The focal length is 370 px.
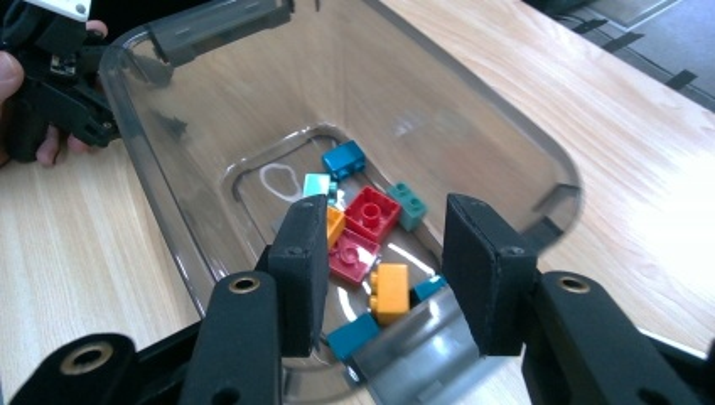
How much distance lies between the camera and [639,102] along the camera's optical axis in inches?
13.90

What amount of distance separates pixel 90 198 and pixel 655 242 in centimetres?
45.8

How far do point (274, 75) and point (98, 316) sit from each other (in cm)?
21.9

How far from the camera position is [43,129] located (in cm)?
31.5

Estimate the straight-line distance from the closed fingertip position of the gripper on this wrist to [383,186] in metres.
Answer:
0.20

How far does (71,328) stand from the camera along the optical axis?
25.5cm

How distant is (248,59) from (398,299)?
0.657ft

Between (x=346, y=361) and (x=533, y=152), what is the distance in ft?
0.41

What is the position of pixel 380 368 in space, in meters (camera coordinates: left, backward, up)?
(-0.008, -0.121, -0.055)

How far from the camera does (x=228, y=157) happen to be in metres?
0.32

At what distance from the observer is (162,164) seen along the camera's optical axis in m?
0.17

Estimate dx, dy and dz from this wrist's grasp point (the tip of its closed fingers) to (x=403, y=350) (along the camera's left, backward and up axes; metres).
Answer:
(-0.007, -0.011, -0.044)

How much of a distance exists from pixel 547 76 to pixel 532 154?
25.8 cm

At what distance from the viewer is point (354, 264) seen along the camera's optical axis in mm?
257

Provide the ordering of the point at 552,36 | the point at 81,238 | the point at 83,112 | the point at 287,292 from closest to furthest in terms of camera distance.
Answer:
the point at 287,292 < the point at 83,112 < the point at 81,238 < the point at 552,36

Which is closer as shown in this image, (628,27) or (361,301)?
(361,301)

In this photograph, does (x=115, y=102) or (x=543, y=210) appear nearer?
(x=543, y=210)

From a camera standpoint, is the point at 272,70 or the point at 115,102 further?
the point at 272,70

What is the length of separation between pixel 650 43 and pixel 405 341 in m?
1.82

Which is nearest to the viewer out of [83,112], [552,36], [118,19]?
[83,112]

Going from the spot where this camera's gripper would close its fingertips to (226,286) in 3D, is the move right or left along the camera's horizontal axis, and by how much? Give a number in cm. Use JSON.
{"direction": "left", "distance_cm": 3.3}

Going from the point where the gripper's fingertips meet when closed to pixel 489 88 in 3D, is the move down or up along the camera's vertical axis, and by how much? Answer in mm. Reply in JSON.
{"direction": "up", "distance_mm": 65}

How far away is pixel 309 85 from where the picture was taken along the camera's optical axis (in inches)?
12.32

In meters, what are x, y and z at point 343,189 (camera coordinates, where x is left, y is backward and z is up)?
(0.011, -0.303, 0.010)

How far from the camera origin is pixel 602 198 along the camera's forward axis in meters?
0.30

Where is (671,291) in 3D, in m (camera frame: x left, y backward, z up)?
(-0.223, -0.257, -0.063)

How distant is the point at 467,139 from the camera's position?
209 millimetres
